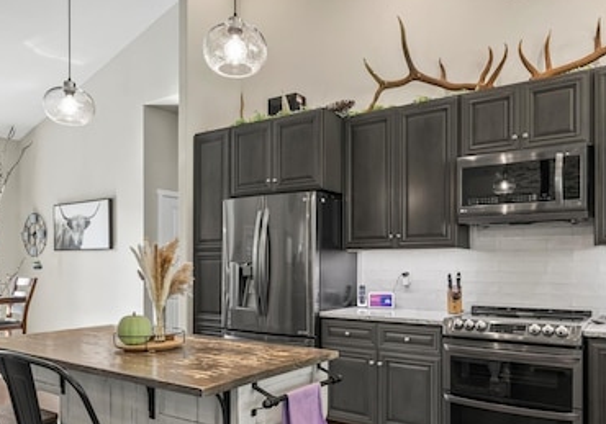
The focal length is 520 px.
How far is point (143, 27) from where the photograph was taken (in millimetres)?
6208

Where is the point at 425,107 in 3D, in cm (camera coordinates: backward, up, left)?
(-386, 75, -89)

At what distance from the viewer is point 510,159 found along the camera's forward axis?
3384 mm

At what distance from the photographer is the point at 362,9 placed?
462cm

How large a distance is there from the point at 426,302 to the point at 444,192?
2.94 feet

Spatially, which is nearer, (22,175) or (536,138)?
(536,138)

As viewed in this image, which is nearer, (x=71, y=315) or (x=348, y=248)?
(x=348, y=248)

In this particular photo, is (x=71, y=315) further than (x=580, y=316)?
Yes

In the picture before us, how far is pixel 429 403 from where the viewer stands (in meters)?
3.34

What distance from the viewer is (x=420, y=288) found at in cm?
406

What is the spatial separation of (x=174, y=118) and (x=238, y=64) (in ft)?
13.4

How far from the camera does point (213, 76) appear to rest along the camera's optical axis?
4926mm

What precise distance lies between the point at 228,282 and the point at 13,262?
501cm

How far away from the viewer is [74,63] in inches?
258

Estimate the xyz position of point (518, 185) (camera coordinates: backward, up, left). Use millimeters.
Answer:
(-3369, 157, -1381)

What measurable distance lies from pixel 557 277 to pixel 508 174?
0.81m

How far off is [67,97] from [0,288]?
5202 mm

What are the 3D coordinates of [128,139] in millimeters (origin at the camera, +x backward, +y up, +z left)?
(-6315, 855, 2119)

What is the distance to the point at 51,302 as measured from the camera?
7058 mm

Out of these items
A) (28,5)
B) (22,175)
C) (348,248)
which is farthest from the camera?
(22,175)

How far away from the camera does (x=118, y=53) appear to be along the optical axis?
21.5ft

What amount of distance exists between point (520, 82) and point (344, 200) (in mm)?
1489

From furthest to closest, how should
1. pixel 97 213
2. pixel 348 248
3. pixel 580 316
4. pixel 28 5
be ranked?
1. pixel 97 213
2. pixel 28 5
3. pixel 348 248
4. pixel 580 316
